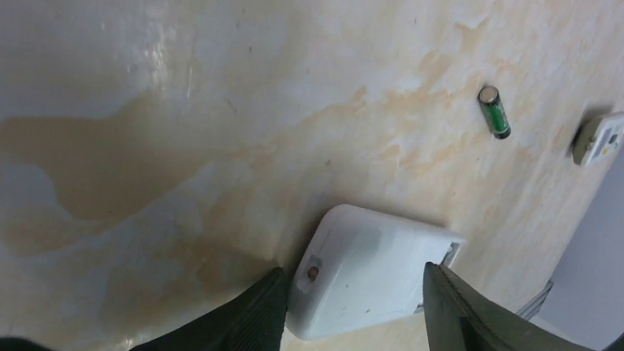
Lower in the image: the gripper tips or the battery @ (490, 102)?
The gripper tips
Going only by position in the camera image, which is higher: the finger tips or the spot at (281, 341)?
The finger tips
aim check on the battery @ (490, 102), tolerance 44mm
No
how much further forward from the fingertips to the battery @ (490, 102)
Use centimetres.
Around 9.5cm
